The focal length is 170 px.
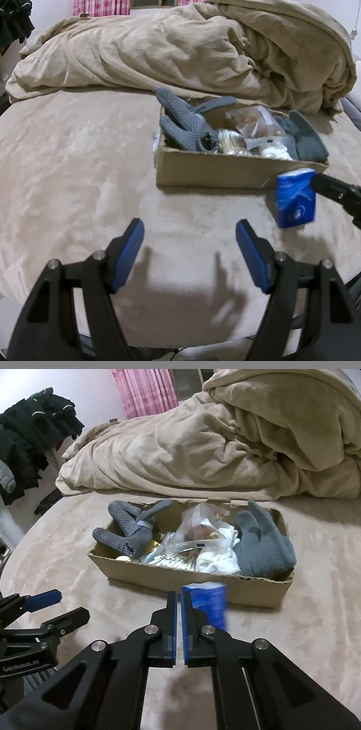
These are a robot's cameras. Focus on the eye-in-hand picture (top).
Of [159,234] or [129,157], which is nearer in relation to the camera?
[159,234]

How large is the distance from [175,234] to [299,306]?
20.0cm

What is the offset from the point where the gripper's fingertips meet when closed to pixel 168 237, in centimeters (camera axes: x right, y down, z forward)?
(-1.9, 2.6, 4.4)

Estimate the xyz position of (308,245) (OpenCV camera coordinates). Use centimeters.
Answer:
(18.4, 9.4, 18.1)

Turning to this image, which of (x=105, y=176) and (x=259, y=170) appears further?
(x=105, y=176)

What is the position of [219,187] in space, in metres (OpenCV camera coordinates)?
(0.050, 0.010, 0.217)

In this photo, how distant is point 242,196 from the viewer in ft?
0.703

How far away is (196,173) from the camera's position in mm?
183

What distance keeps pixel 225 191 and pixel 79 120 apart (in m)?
0.301

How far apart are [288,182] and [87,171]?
0.848ft

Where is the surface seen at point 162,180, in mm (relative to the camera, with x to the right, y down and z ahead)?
(-21, 0, 194)

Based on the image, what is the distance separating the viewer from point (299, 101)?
0.384 meters

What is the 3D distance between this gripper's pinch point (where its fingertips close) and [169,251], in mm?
57

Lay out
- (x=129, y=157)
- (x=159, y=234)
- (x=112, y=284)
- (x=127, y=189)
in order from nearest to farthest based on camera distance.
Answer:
(x=112, y=284) < (x=159, y=234) < (x=127, y=189) < (x=129, y=157)

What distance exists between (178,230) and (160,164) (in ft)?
0.239

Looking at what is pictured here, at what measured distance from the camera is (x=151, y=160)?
230 millimetres

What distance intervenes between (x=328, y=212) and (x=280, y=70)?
347 millimetres

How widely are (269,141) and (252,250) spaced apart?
17.5 cm

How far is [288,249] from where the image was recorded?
178 mm

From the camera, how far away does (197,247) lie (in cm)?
17.2

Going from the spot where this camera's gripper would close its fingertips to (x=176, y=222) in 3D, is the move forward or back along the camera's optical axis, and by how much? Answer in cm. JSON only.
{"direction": "forward", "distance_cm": 5.4}

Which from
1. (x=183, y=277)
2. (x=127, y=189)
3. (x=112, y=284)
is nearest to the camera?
(x=112, y=284)

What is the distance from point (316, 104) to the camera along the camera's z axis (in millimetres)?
407

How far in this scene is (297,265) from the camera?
62mm

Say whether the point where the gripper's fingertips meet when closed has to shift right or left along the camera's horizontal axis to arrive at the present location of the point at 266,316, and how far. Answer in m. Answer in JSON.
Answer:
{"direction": "right", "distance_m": 0.025}

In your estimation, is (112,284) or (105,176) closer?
(112,284)

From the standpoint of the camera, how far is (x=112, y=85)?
35.2 cm
